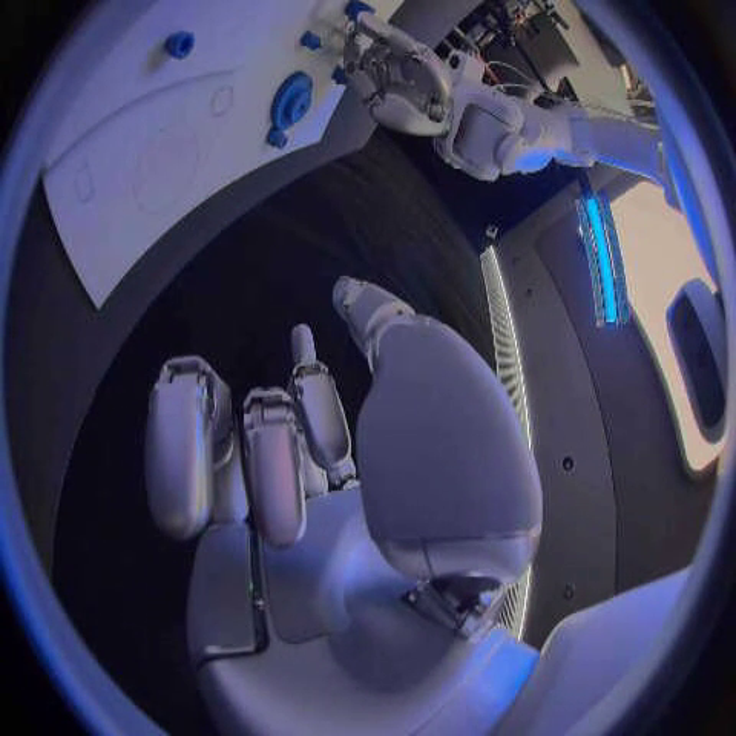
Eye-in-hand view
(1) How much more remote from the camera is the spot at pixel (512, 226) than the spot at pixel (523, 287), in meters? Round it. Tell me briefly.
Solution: Something like 0.5 metres.
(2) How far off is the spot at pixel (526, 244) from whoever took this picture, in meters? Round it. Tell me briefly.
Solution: About 1.9 metres from the camera.
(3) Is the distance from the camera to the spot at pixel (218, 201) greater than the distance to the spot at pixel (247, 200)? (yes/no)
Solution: No.
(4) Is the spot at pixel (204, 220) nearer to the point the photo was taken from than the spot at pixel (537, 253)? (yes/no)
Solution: Yes.
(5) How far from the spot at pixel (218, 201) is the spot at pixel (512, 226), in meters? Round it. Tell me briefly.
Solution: Roughly 3.4 metres in a straight line.
